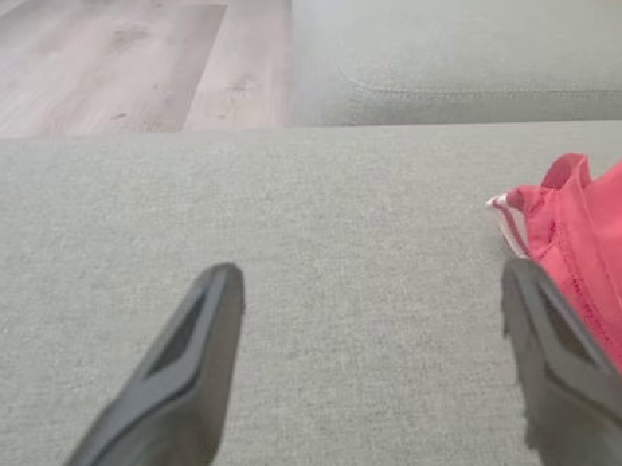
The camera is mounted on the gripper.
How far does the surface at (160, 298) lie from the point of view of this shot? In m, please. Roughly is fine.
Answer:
It's roughly 0.31 m from the lens.
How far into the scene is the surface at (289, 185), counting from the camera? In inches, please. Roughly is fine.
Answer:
Approximately 16 in.
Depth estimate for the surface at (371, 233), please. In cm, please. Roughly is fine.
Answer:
Estimated at 34 cm.
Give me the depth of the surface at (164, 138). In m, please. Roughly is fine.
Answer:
Somewhere near 0.48 m.
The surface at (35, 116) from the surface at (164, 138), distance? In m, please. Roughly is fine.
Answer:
roughly 1.14 m
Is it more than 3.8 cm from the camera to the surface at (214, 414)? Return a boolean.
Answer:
true
